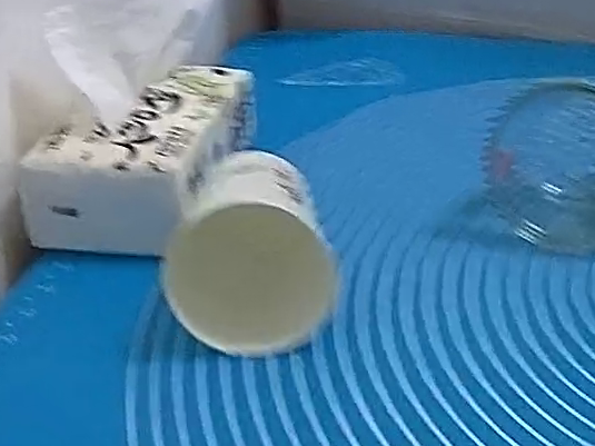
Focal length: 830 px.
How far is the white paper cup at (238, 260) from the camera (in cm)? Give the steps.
Real size: about 6.8 cm
Endpoints: (163, 290), (320, 229)
Size in pixels = sqrt((320 - 163)^2 + (290 - 229)^2) = 168 px
Depth = focal length * real size / size in pixels = 830 * 6.8 / 168 = 33.6 cm
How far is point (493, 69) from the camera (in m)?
0.602
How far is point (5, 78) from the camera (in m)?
0.375
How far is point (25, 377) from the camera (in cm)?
32.4
